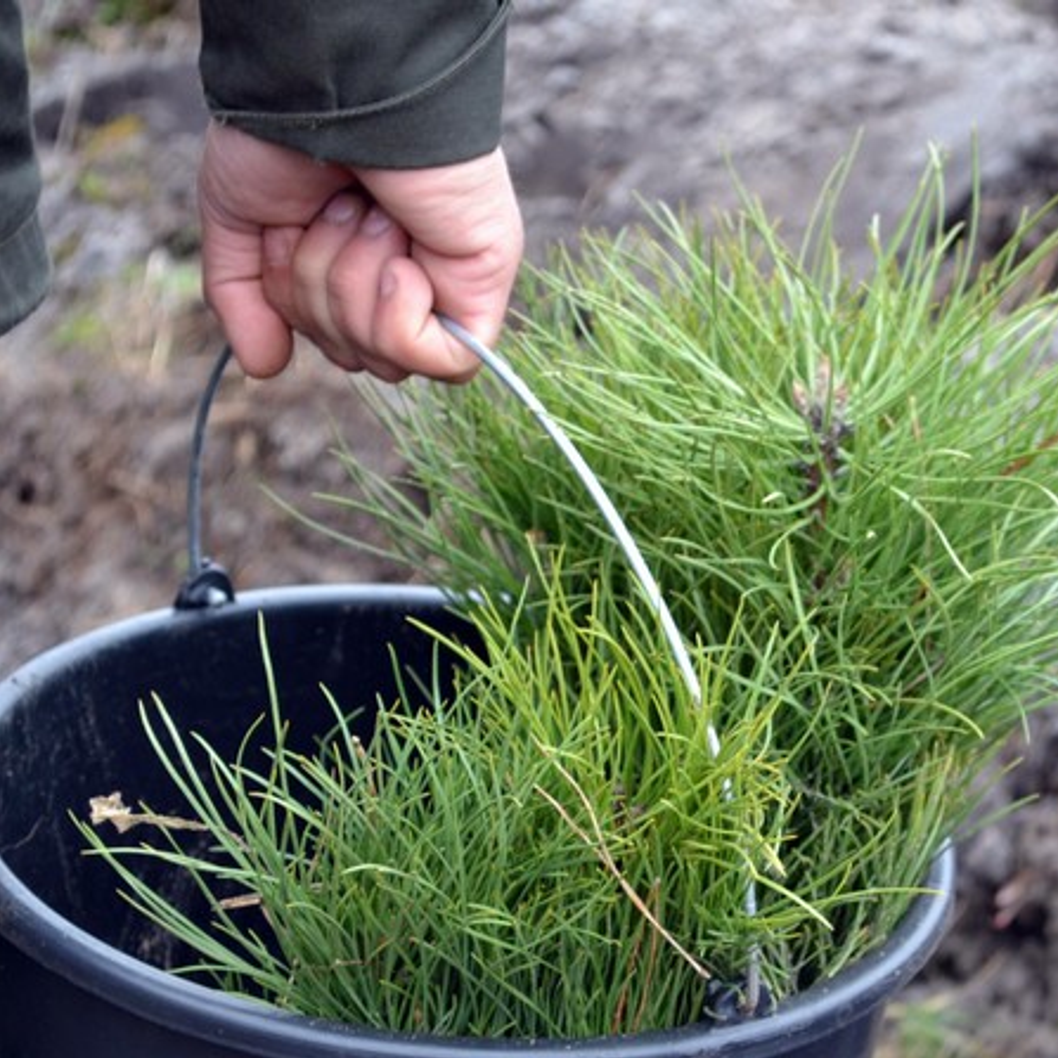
> Range to the metal wire handle located at (652, 600)?
~968 mm
